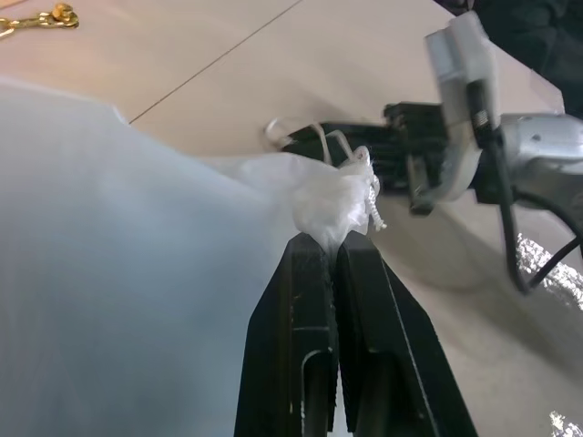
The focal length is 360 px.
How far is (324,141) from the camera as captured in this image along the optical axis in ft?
0.73

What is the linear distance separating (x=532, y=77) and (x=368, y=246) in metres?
0.62

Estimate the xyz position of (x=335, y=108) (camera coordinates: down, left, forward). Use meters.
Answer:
(-0.091, -0.037, 0.301)

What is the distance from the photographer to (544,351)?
239 mm

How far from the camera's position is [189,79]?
0.850ft

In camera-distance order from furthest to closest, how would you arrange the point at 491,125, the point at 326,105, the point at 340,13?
1. the point at 340,13
2. the point at 326,105
3. the point at 491,125

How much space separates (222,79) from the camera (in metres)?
0.27

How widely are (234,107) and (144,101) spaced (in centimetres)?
6.0

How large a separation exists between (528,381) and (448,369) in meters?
0.22

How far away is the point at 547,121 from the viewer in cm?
21.5

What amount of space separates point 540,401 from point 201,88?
0.30 metres

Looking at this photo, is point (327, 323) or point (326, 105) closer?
point (327, 323)

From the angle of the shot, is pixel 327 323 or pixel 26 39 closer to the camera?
pixel 327 323

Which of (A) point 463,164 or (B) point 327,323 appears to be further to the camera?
(A) point 463,164

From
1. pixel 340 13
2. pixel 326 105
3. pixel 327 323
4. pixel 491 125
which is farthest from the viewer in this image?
pixel 340 13

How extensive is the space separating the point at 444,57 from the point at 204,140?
14.4cm

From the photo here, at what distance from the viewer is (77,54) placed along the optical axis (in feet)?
0.76

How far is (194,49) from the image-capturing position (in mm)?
277

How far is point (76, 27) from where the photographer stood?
244mm

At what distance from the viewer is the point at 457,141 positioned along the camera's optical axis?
0.602ft

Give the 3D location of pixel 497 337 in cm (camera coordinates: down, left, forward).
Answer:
(7.8, -13.4, 23.1)

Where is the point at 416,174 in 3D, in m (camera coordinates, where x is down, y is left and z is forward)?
(-0.025, -0.073, 0.208)

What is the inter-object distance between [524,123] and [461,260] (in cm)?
9.8
